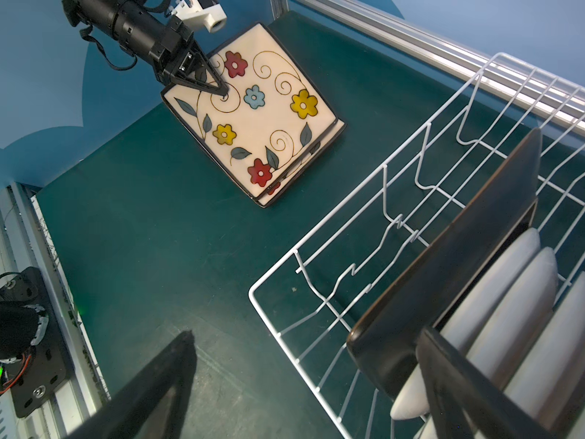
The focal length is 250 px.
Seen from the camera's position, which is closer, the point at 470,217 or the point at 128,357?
the point at 470,217

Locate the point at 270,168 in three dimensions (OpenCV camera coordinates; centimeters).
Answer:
(-3.5, -8.1, 40.8)

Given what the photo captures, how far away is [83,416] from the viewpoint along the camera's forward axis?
0.349 m

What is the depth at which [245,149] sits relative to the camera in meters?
0.405

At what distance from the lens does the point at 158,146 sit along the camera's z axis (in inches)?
19.95

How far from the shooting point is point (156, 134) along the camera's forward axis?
52.1 centimetres

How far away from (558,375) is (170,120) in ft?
2.088

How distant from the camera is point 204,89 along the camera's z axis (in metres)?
0.371

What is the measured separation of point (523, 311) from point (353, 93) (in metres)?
0.433

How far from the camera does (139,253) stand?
0.426 m

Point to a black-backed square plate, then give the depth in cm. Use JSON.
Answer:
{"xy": [461, 266], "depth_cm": 15.3}

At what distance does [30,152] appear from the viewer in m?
0.517

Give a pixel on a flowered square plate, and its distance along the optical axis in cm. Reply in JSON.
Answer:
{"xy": [264, 113], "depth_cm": 40.7}

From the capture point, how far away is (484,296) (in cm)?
15.5

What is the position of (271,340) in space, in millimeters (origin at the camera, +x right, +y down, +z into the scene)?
(-27, 150, 344)

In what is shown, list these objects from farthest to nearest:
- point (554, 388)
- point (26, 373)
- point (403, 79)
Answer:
point (403, 79) > point (26, 373) > point (554, 388)

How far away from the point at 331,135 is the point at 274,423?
1.289 ft

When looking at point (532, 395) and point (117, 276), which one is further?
point (117, 276)

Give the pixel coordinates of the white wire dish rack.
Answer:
(275,323)

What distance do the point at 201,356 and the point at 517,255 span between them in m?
0.367
